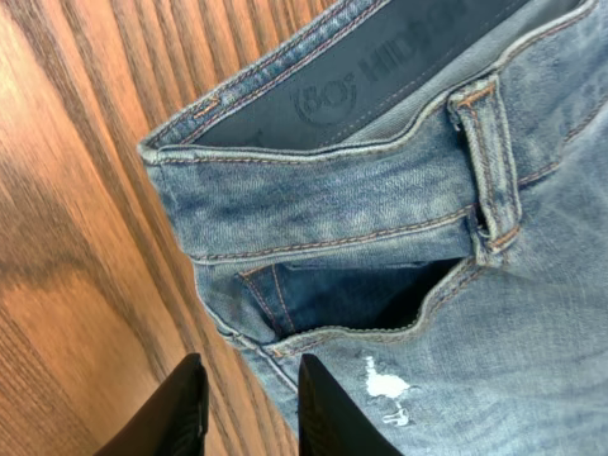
Always grabbing the leftmost remaining item in view, which of the waistband at pixel 261,203 or the denim at pixel 427,251 gets picked second?
=> The denim
Moving the center of a region of interest from the waistband at pixel 261,203 over to the denim at pixel 427,251, is the horizontal move to the right or left?
=> Right
